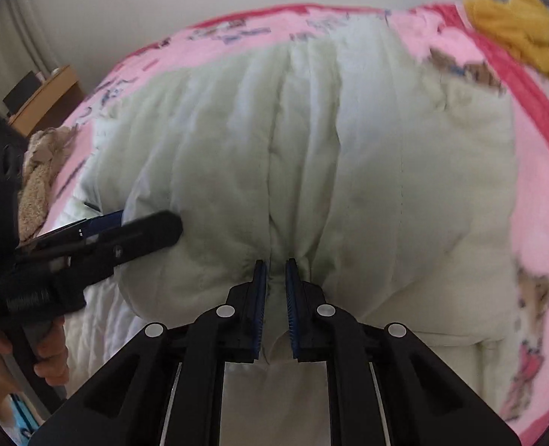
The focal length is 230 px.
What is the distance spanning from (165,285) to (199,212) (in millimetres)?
46

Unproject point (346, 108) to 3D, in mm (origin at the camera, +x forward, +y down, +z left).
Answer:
(129, -73, -46)

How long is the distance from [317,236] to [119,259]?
10.0 centimetres

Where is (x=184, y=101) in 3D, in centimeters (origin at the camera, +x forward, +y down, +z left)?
(16.7, -10.3, 7.7)

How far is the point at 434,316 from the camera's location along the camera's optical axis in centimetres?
10.3

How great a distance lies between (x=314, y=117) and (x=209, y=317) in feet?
0.404

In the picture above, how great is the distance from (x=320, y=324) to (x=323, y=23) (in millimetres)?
703

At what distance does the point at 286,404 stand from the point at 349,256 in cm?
9.8

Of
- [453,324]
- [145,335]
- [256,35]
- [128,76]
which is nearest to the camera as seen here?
[145,335]

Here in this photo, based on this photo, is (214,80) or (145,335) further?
(214,80)

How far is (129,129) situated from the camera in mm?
176

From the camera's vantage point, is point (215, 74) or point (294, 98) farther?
point (215, 74)

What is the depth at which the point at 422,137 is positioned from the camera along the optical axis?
110 millimetres

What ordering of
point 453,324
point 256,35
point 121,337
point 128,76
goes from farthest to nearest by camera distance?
point 128,76
point 256,35
point 121,337
point 453,324

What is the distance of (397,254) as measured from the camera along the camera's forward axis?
0.104m

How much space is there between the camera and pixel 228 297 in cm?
8.9

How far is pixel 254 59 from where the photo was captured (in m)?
0.174

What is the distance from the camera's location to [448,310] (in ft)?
0.333

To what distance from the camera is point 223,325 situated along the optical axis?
7.1 centimetres

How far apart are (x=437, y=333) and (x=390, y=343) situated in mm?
77

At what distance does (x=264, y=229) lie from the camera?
4.74 inches

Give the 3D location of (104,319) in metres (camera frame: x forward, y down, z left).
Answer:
(0.151, 0.088, 0.150)
